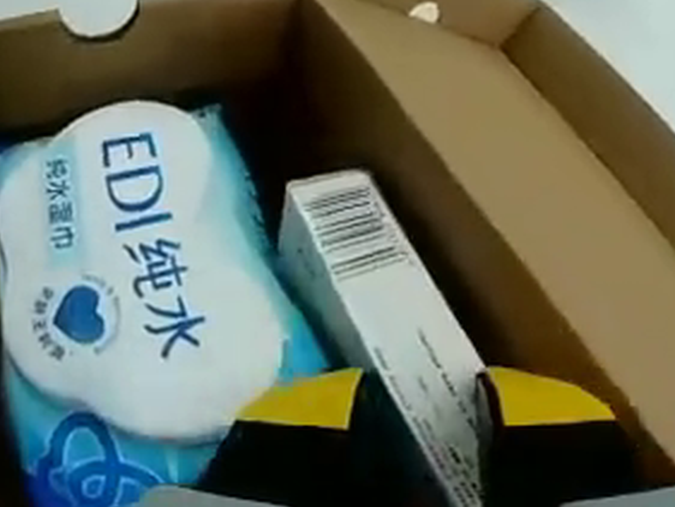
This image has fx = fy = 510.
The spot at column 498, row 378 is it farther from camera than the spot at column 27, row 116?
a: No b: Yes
a
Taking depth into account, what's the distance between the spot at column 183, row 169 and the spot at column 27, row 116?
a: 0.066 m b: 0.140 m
a
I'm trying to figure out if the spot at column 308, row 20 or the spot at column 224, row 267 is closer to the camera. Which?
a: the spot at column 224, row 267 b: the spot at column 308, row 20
a
